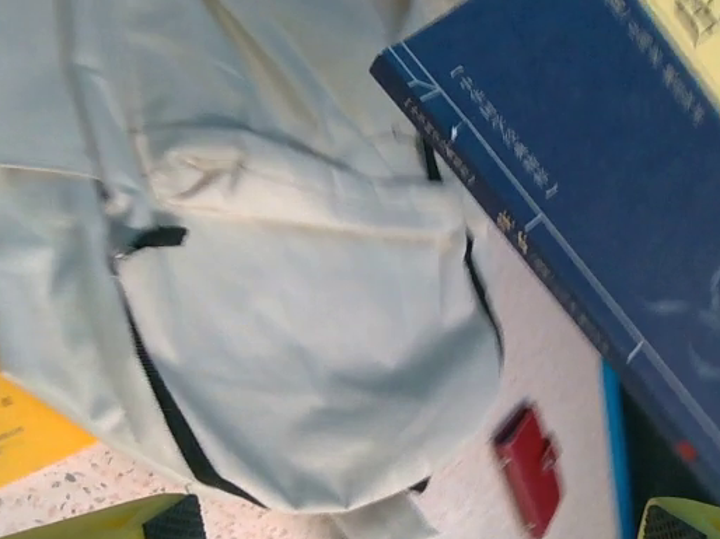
[request] Counting pixel columns from the left edge, does the yellow book near (13, 436) sit in a higher-numbered column than the blue book near (654, 139)?
[reply] no
[request] To get the blue book near (654, 139) sliding toward the yellow book near (13, 436), which side of it do I hit, left or right, camera view?
[reply] right
